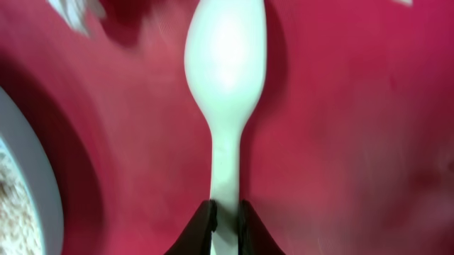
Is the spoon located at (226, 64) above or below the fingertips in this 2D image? Above.
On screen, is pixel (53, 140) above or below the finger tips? Above.
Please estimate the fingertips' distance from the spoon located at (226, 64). Approx. 2.3 inches.
